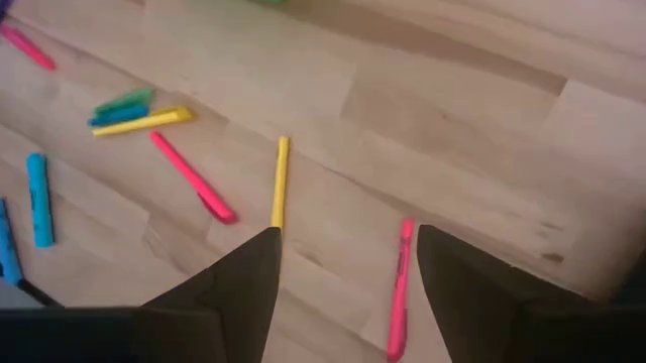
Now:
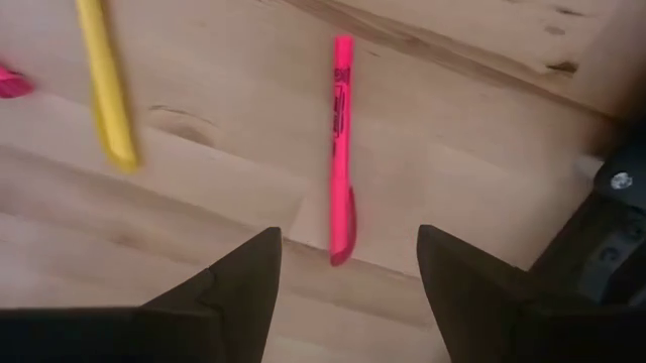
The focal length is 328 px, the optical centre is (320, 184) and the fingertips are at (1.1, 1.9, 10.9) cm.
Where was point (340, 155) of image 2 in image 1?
[400, 287]
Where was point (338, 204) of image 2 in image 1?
[395, 319]
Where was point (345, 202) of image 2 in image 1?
[401, 319]
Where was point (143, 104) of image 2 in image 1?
[290, 237]
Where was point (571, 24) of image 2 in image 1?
[553, 233]
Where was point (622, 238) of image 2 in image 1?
out of view
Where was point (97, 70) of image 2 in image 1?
[274, 219]
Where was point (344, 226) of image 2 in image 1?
[398, 336]
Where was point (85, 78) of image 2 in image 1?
[264, 219]
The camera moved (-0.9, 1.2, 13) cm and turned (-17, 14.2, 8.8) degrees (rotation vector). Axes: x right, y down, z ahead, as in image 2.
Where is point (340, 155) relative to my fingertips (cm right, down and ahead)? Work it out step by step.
Same point in image 1: (400, 287)
Lens distortion: small
With the camera's turn undone = (400, 287) rotated by (17, -14.2, -8.8) degrees = (322, 179)
Parallax in y = 179 − 155 = 24 px
Pixels from centre = 179 − 184 = -5 px
Depth = (focal length × move down − pixels from centre × move ahead) / parallax = (328 × 1.2 − (-5) × 13) / 24 = (393.6 − (-65)) / 24 = 458.6 / 24 = 19.1 cm
Right of the camera = (x − centre x) × depth / focal length = (340 − 320) × 19.1 / 328 = 1.2 cm
Down from the camera = (y − centre y) × depth / focal length = (155 − 184) × 19.1 / 328 = -1.7 cm
From the fingertips = (right, down, depth) − fingertips = (1.2, -1.7, 19.1) − (1.1, 1.9, 10.9) = (0.1, -3.6, 8.2) cm
Would the fingertips close on that exact spot? no
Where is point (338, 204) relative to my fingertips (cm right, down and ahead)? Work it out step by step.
Same point in image 1: (395, 319)
Lens distortion: small, but the shift is too small to rely on once the turn is undone
Depth ≈ 19.8 cm
Right of the camera = (x − centre x) × depth / focal length = (338 − 320) × 19.8 / 328 = 1.1 cm
Down from the camera = (y − centre y) × depth / focal length = (204 − 184) × 19.8 / 328 = 1.2 cm
From the fingertips = (right, down, depth) − fingertips = (1.1, 1.2, 19.8) − (1.1, 1.9, 10.9) = (0.0, -0.7, 8.9) cm
Would the fingertips close on that exact spot? no
